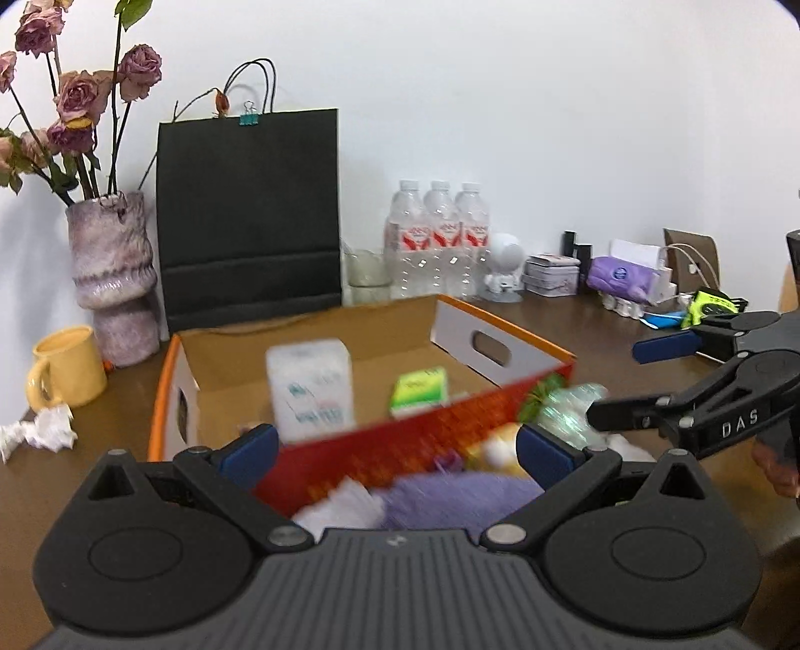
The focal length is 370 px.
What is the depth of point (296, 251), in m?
0.487
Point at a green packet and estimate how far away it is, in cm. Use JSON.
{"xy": [419, 390], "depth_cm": 34.3}
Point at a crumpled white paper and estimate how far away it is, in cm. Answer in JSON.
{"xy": [344, 505], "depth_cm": 19.4}
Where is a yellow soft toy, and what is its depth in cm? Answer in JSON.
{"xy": [501, 451], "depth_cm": 22.7}
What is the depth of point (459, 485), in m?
0.204
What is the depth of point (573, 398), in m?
0.266
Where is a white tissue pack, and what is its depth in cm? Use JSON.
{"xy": [309, 384], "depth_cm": 27.3}
